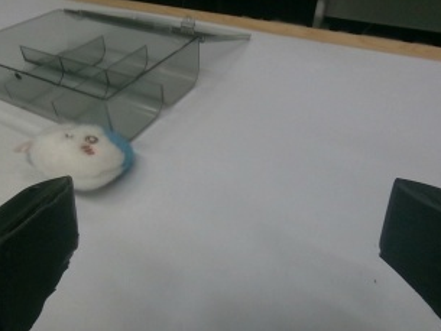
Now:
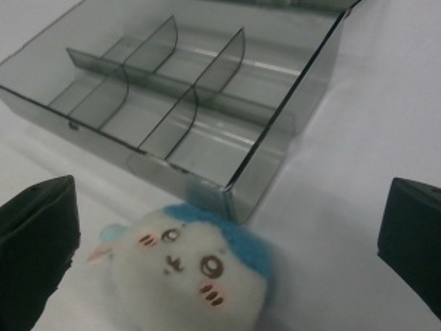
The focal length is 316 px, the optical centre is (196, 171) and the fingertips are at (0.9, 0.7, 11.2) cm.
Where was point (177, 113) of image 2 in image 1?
[93, 87]
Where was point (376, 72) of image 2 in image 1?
[229, 81]
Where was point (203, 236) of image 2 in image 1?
[90, 128]
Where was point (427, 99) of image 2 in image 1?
[253, 95]
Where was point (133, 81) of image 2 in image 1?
[67, 71]
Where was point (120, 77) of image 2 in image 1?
[58, 68]
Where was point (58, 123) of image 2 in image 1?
[6, 79]
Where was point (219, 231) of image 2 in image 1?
[100, 128]
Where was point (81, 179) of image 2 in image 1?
[16, 124]
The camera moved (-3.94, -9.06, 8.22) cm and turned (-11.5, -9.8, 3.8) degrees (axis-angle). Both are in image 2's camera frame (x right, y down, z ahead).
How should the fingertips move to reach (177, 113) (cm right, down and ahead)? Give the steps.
Match in image 1: (93, 87)
Lens distortion: small
Corrected for the turn = (93, 87) rotated by (11.5, 9.8, -3.8) degrees = (137, 25)
Disparity in y = 25 − 113 = -88 px
Pixels from centre = 25 − 171 = -146 px
Depth = (focal length × move down − pixels from centre × move ahead) ÷ disparity = (316 × (-9.06) − (-146) × 8.22) ÷ (-88) = (-2862.96 − (-1200.12)) ÷ (-88) = -1662.84 ÷ (-88) = 18.9 cm
Right of the camera = (x − centre x) × depth ÷ focal length = (177 − 196) × 18.9 ÷ 316 = -1.1 cm
Down from the camera = (y − centre y) × depth ÷ focal length = (113 − 171) × 18.9 ÷ 316 = -3.5 cm
Offset = (right, down, depth) − fingertips = (-1.1, -3.5, 18.9) − (0.9, 0.7, 11.2) = (-2.0, -4.2, 7.7) cm
Between the fingers? no
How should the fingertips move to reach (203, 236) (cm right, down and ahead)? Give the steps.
Match in image 1: (90, 128)
Lens distortion: small
Corrected for the turn = (90, 128) rotated by (11.5, 9.8, -3.8) degrees = (139, 69)
Disparity in y = 69 − 236 = -167 px
Pixels from centre = 69 − 171 = -102 px
Depth = (focal length × move down − pixels from centre × move ahead) ÷ disparity = (316 × (-9.06) − (-102) × 8.22) ÷ (-167) = (-2862.96 − (-838.44)) ÷ (-167) = -2024.52 ÷ (-167) = 12.1 cm
Right of the camera = (x − centre x) × depth ÷ focal length = (203 − 196) × 12.1 ÷ 316 = 0.3 cm
Down from the camera = (y − centre y) × depth ÷ focal length = (236 − 171) × 12.1 ÷ 316 = 2.5 cm
Offset = (right, down, depth) − fingertips = (0.3, 2.5, 12.1) − (0.9, 0.7, 11.2) = (-0.6, 1.8, 0.9) cm
Between the fingers? no
